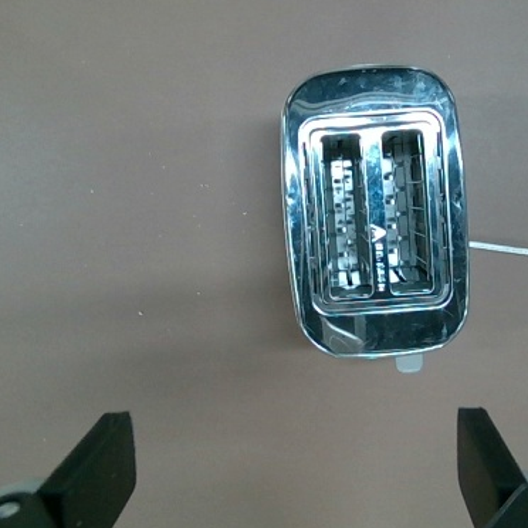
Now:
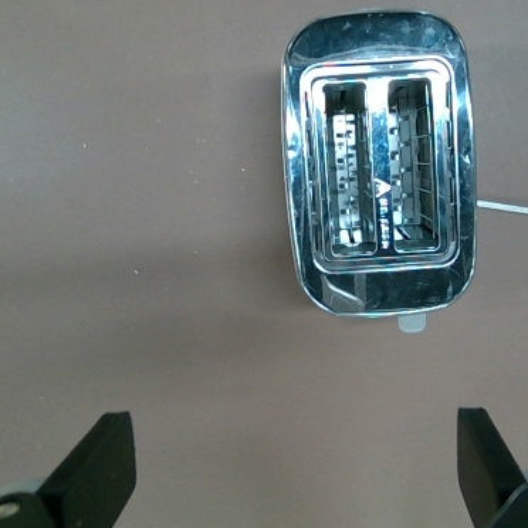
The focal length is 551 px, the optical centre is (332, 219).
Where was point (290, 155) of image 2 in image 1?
[289, 202]
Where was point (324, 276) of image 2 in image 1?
[323, 317]
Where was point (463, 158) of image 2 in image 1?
[454, 204]
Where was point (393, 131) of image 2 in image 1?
[389, 176]
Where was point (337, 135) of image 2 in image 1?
[334, 180]
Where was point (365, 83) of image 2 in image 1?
[360, 134]
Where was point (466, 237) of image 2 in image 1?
[459, 280]
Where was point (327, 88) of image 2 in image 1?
[324, 138]
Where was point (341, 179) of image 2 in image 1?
[339, 222]
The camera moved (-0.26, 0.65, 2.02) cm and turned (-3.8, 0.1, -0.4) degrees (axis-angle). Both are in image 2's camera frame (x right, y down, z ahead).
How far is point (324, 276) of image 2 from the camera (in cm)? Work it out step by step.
Match in image 1: (323, 317)
Lens distortion: small
Without the rotation = (323, 317) rotated by (3.8, -0.1, 0.4) degrees = (322, 280)
Shift in y = 280 − 276 = 4 px, too small to triangulate
Depth ≈ 45.4 cm
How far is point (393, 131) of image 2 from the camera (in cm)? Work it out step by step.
Match in image 1: (389, 176)
Lens distortion: small
Without the rotation = (389, 176) rotated by (3.8, -0.1, 0.4) degrees = (389, 139)
Shift in y = 139 − 131 = 8 px, too small to triangulate
Depth ≈ 52.0 cm
